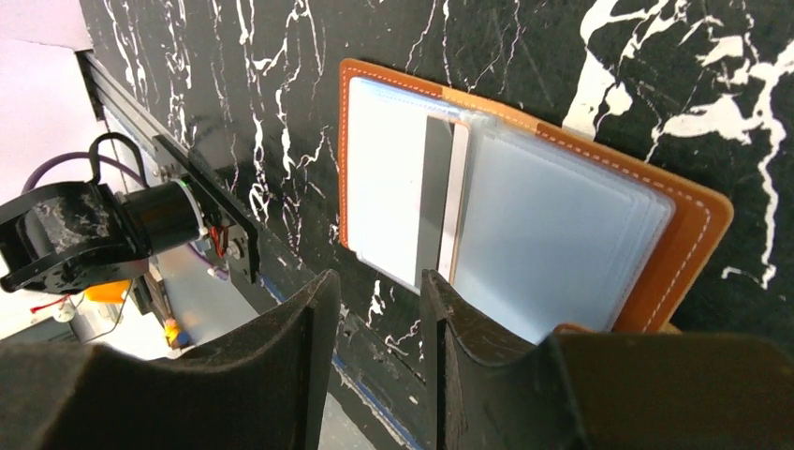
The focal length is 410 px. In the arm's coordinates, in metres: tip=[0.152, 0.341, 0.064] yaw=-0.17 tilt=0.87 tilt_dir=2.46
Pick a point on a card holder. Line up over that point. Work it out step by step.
Card holder: pixel (574, 241)
Where the gripper would land: (443, 240)
Offset right in the image ≈ 0.055 m
Offset up in the image ≈ 0.024 m
Image right, in the arm's axes = (cos(yaw), sin(yaw)) = (cos(-0.17), sin(-0.17)) = (0.986, -0.169)
Image up, in the arm's axes = (-sin(yaw), cos(yaw)) = (0.169, 0.986)
Move = offset right · image right + offset up · image up = 0.055 · (0.986, -0.169) + 0.024 · (0.169, 0.986) = (0.058, 0.014) m
New position = tip + move = (0.152, 0.341) + (0.058, 0.014) = (0.210, 0.355) m
Length of the move = √(0.058² + 0.014²) = 0.060 m
Lined up already (within 0.02 m)? 0.060 ≥ 0.02, so no
